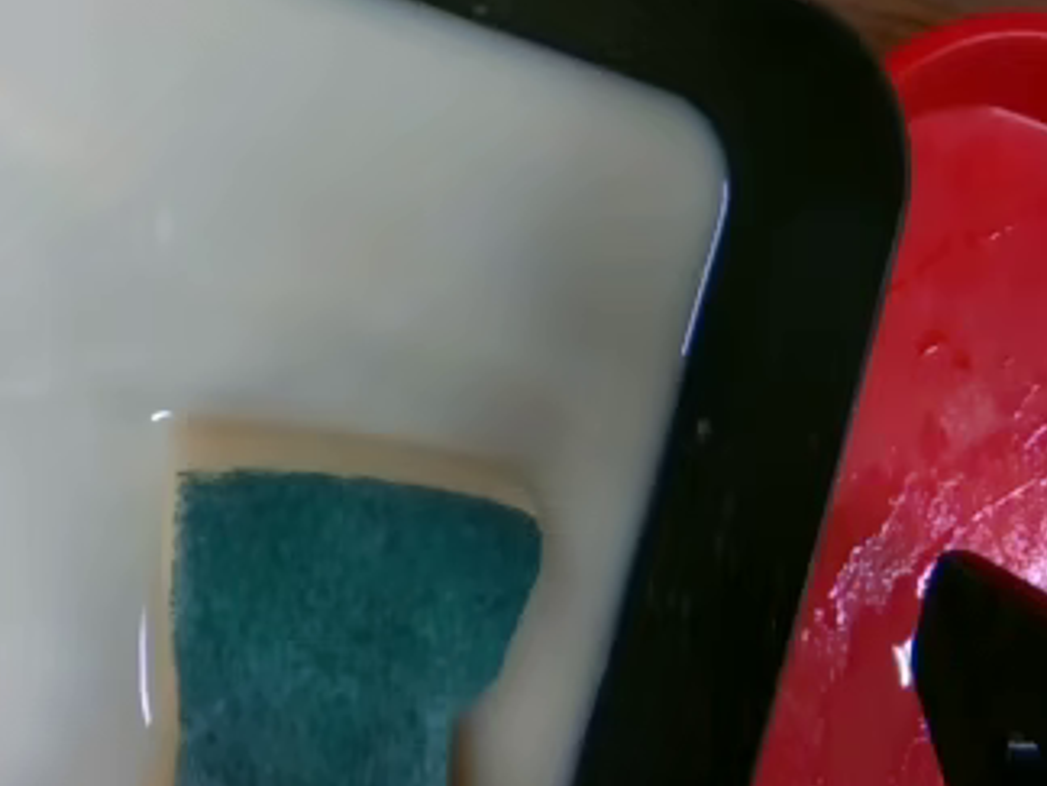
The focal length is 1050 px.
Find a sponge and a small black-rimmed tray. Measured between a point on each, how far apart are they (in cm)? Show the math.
Sponge: at (353, 541), depth ≈ 14.5 cm
Small black-rimmed tray: at (124, 40), depth ≈ 17.0 cm
Difference across the image ≈ 8.3 cm
Depth difference = 17.0 - 14.5 = 2.5 cm
Straight-line distance = sqrt(difference across the image^2 + depth difference^2) = sqrt(8.3^2 + 2.5^2) = 8.7 cm
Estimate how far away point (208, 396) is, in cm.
17.0
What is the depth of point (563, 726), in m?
0.178
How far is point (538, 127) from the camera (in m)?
0.180
